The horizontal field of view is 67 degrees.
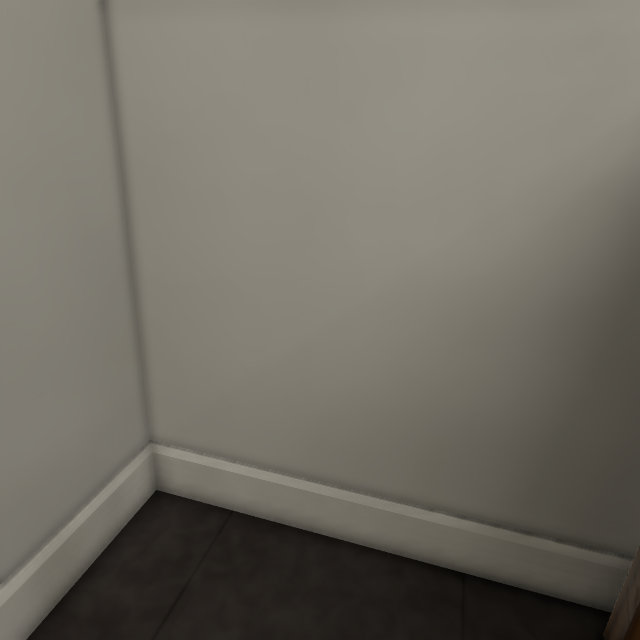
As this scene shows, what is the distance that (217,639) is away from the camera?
0.65 m

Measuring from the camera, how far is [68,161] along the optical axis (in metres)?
0.60

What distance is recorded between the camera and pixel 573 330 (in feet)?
1.95

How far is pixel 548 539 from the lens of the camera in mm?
705

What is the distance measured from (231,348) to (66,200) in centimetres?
30.3

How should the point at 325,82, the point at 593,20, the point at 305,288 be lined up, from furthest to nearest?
1. the point at 305,288
2. the point at 325,82
3. the point at 593,20

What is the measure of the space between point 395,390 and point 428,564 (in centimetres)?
30.9

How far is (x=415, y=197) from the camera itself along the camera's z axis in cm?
59.1

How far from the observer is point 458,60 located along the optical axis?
1.728ft

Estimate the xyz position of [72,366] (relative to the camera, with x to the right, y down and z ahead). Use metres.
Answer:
(-0.339, 0.064, 0.659)

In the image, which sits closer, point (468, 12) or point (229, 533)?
point (468, 12)

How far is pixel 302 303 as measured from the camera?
0.69 meters

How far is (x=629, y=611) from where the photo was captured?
2.003 feet

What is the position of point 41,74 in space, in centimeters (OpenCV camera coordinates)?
(-31.5, -27.7, 54.3)

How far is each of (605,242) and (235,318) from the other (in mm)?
496

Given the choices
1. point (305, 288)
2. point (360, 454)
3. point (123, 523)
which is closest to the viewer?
point (305, 288)

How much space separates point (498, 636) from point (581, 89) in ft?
2.31

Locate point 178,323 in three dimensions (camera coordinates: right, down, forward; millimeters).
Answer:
(-224, 6, 762)

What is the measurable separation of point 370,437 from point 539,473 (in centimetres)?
24.2

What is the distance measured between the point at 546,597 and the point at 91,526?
2.290ft

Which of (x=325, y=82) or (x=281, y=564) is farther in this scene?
(x=281, y=564)

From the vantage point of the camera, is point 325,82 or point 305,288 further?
point 305,288

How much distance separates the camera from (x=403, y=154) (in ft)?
1.89
